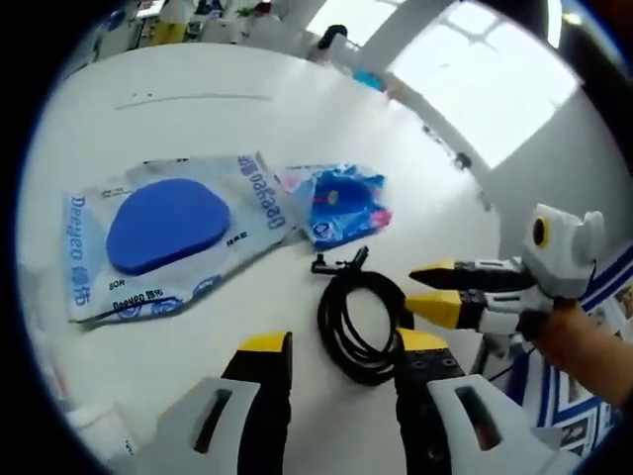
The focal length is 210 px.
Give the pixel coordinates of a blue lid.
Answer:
(163, 233)

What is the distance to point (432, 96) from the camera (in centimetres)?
175.4

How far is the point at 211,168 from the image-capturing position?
164mm

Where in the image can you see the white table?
(198, 109)

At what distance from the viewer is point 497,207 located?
1673 millimetres

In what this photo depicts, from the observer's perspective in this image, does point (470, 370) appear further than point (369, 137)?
No

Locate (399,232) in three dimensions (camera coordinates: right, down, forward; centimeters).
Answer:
(8.8, -1.7, 29.0)

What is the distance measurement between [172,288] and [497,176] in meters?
2.38

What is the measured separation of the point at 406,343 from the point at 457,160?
4.798ft

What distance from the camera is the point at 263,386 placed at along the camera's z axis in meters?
0.06

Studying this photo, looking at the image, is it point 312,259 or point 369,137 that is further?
point 369,137

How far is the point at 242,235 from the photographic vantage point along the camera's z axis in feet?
0.51

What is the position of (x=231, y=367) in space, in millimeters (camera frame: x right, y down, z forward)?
(-44, 52, 70)

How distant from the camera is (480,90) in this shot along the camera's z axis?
136.2cm

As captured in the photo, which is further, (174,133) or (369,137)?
(369,137)

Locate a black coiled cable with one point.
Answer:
(358,319)

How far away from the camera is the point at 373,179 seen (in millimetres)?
257

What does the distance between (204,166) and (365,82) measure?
5.763 feet

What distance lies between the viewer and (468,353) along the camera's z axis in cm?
24.5

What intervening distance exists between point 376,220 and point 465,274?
0.13 metres

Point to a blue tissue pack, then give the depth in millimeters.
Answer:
(341, 203), 234 millimeters
